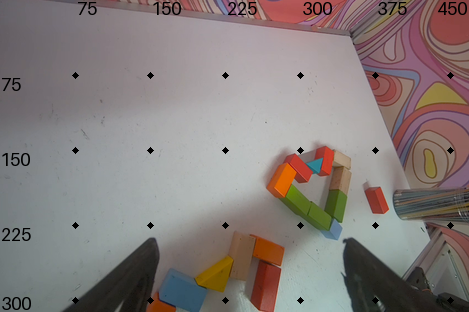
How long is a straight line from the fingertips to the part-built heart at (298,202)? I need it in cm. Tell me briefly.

Something like 29.7 cm.

